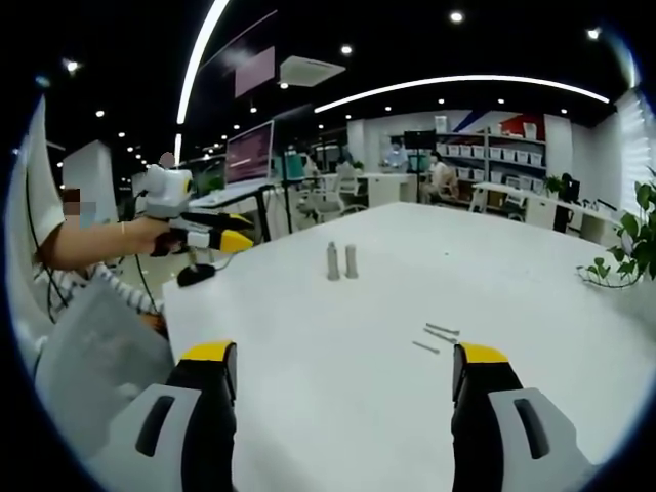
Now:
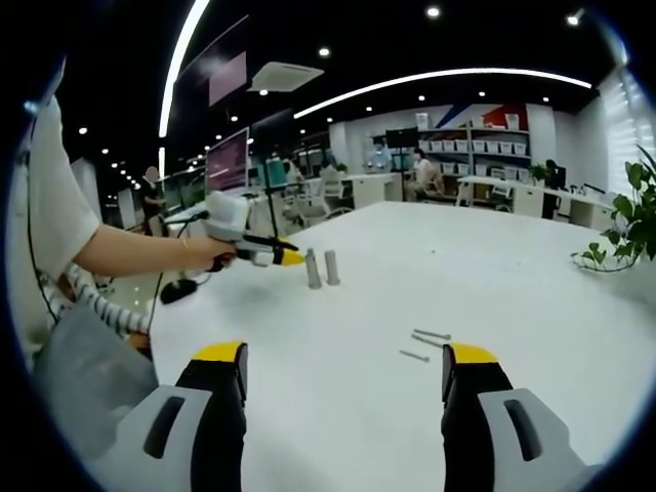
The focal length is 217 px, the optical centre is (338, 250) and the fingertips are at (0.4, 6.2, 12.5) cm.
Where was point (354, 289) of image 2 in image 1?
[370, 283]
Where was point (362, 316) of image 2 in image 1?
[378, 308]
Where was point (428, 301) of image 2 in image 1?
[441, 299]
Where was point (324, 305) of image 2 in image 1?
[341, 296]
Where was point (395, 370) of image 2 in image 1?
[406, 364]
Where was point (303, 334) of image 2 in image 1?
[321, 322]
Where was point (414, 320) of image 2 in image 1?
[427, 315]
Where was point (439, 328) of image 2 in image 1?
[450, 323]
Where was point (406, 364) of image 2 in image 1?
[418, 356]
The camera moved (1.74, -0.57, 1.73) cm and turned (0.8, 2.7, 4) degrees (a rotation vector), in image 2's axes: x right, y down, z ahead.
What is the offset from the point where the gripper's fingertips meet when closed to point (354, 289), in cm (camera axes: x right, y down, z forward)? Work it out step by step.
In image 1: (370, 283)
Lens distortion: small
Corrected for the turn = (370, 283) rotated by (-0.8, -2.7, -4) degrees = (362, 284)
Parallax in x = 362 - 354 = 8 px, too small to triangulate
Estimated depth ~ 38.7 cm
Right of the camera ~ 2.7 cm
Down from the camera ~ 7.1 cm
Offset = (right, down, depth) - fingertips = (2.7, 7.1, 38.7) - (0.4, 6.2, 12.5) = (2.3, 0.9, 26.2) cm
Between the fingers? no
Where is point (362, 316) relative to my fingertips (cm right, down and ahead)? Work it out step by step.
In image 1: (378, 308)
Lens distortion: small
Corrected for the turn = (378, 308) rotated by (-0.8, -2.7, -4) degrees = (372, 308)
Parallax in x = 372 - 362 = 10 px
Pixels from centre = 372 - 338 = 34 px
Depth = (focal length * move right - pixels from centre * move ahead) / parallax = (217 * 1.74 - 34 * 1.73) / 10 = (377.58 - 58.82) / 10 = 318.76 / 10 = 31.9 cm
Right of the camera ~ 3.6 cm
Down from the camera ~ 10.0 cm
Offset = (right, down, depth) - fingertips = (3.6, 10.0, 31.9) - (0.4, 6.2, 12.5) = (3.2, 3.8, 19.4) cm
Between the fingers? no
